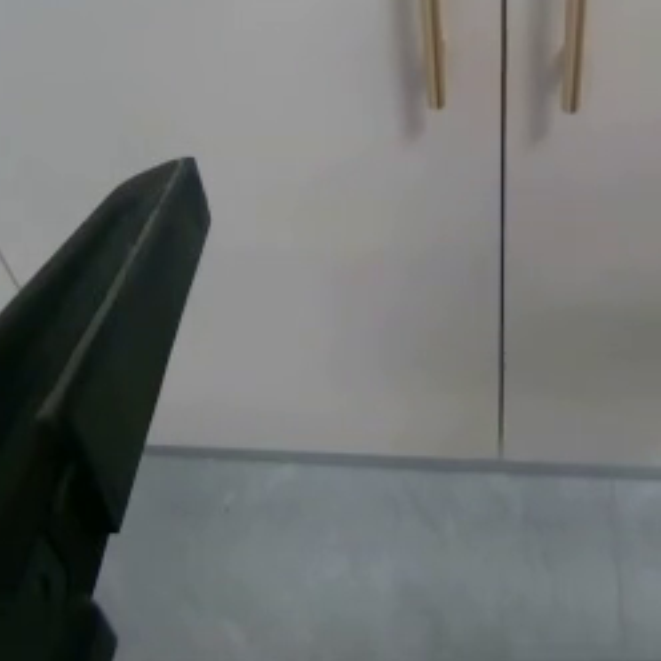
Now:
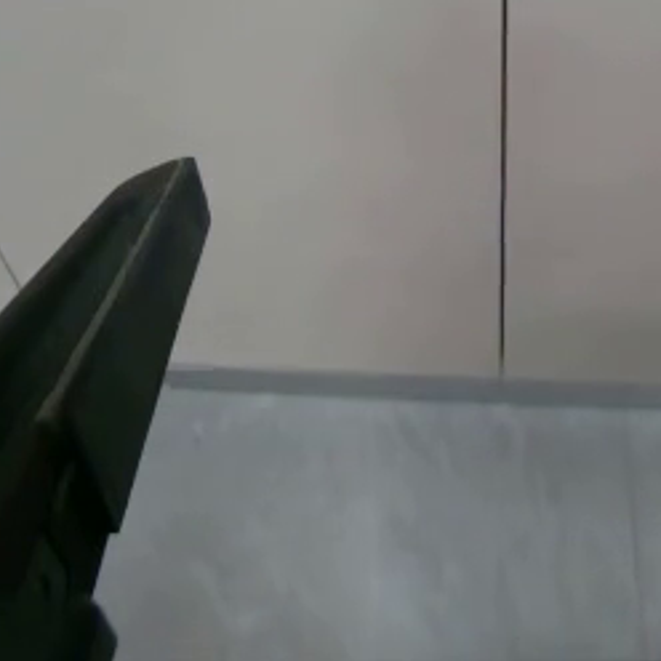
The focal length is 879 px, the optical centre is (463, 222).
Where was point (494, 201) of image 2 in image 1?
[494, 321]
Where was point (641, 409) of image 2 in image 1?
[627, 477]
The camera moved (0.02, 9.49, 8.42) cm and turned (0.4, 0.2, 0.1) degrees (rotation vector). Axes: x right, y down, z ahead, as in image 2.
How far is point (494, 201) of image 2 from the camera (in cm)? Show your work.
In image 1: (494, 321)
Lens distortion: small
Corrected for the turn = (494, 321) rotated by (-0.4, -0.2, -0.1) degrees = (491, 327)
Disparity in y = 327 − 201 = 126 px
Pixels from centre = 327 − 222 = 105 px
Depth = (focal length × move down − pixels from centre × move ahead) / disparity = (879 × 9.49 − 105 × 8.42) / 126 = (8341.71 − 884.1) / 126 = 7457.61 / 126 = 59.2 cm
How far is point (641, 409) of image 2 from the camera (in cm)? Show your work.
In image 1: (627, 477)
Lens distortion: small
Corrected for the turn = (627, 477) rotated by (-0.4, -0.2, -0.1) degrees = (625, 483)
Disparity in y = 483 − 409 = 74 px
Pixels from centre = 483 − 222 = 261 px
Depth = (focal length × move down − pixels from centre × move ahead) / disparity = (879 × 9.49 − 261 × 8.42) / 74 = (8341.71 − 2197.62) / 74 = 6144.09 / 74 = 83.0 cm
